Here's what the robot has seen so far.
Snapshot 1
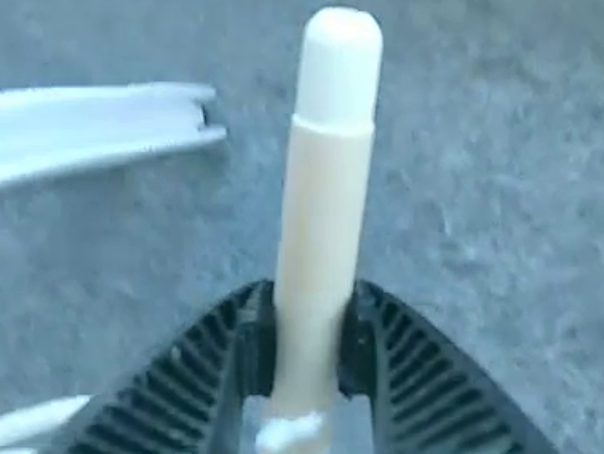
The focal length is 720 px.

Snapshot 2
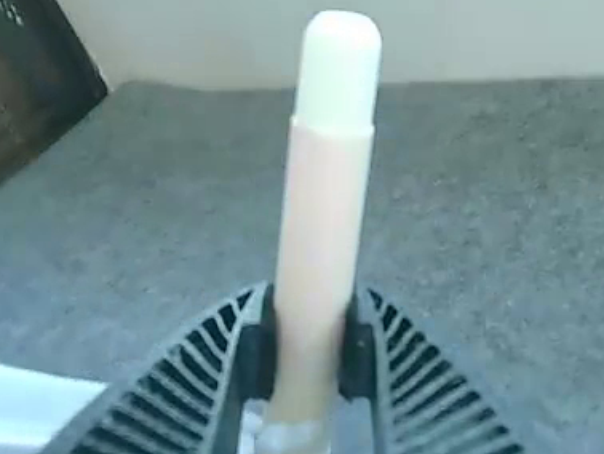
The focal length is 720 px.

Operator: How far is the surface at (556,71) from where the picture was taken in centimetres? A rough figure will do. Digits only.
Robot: 43
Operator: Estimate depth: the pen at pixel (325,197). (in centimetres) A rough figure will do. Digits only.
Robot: 11
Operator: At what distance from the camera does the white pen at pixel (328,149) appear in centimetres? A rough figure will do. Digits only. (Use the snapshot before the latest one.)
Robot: 11
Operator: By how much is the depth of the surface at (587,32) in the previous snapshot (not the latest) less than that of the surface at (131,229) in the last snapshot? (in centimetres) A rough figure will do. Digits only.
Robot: 27
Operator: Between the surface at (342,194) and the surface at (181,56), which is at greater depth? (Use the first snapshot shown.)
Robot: surface at (181,56)
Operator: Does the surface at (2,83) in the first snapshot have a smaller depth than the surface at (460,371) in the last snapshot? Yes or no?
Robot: No
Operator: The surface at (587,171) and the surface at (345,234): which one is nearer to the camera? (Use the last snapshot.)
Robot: surface at (345,234)
